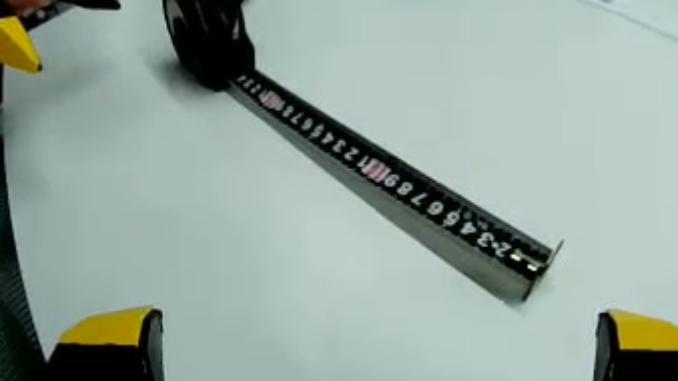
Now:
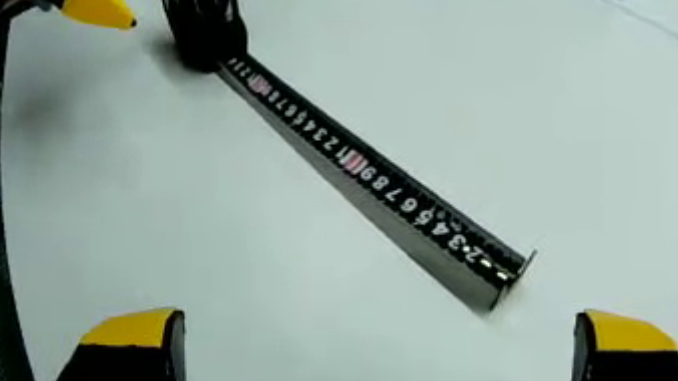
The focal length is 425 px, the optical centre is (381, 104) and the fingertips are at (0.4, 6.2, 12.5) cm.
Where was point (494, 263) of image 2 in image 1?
[524, 256]
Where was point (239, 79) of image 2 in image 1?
[250, 95]
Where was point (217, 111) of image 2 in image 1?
[226, 126]
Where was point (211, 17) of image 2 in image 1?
[218, 35]
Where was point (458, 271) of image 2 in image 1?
[489, 266]
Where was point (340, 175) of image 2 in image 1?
[363, 183]
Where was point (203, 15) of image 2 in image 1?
[210, 32]
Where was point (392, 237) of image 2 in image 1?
[419, 239]
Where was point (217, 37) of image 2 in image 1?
[224, 55]
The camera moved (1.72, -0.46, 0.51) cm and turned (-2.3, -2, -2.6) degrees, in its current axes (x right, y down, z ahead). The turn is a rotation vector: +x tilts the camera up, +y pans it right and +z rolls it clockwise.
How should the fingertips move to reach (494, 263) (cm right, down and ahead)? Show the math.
Match in image 1: (524, 256)
Lens distortion: too large to triangulate
Estimated depth: about 16.7 cm
Right of the camera: about 4.8 cm
Down from the camera: about 6.8 cm
From the fingertips = (right, down, depth) - fingertips = (4.8, 6.8, 16.7) - (0.4, 6.2, 12.5) = (4.4, 0.6, 4.2) cm
If I closed now, would that point be between the fingertips? no
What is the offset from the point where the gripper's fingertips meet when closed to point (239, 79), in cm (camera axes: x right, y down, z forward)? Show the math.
Match in image 1: (250, 95)
Lens distortion: small
Corrected for the turn = (250, 95) rotated by (2.3, 2, 2.6) degrees = (267, 73)
Disparity in x = 267 - 239 = 28 px
Pixels from centre = 267 - 381 = -114 px
Depth = (focal length * move right - pixels from centre * move ahead) / disparity = (425 * 1.72 - (-114) * 0.51) / 28 = (731 - (-58.14)) / 28 = 789.14 / 28 = 28.2 cm
Right of the camera: about -9.8 cm
Down from the camera: about -1.7 cm
From the fingertips = (right, down, depth) - fingertips = (-9.8, -1.7, 28.2) - (0.4, 6.2, 12.5) = (-10.2, -7.9, 15.7) cm
If I closed now, would that point be between the fingertips? no
